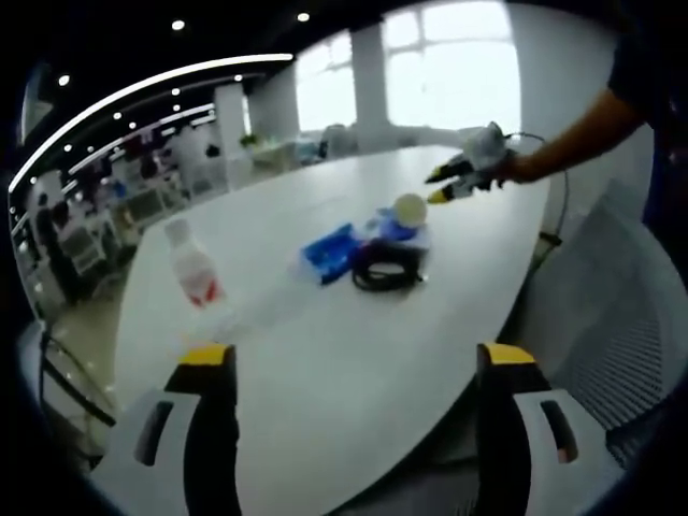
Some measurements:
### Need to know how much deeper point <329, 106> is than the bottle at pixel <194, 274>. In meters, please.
3.21 metres

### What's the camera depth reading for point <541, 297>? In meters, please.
0.25 metres

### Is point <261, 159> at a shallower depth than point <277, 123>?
yes

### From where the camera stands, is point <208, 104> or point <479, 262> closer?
point <479, 262>

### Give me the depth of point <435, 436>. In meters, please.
0.16 metres

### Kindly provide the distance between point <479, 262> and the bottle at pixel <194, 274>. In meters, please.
0.46 metres

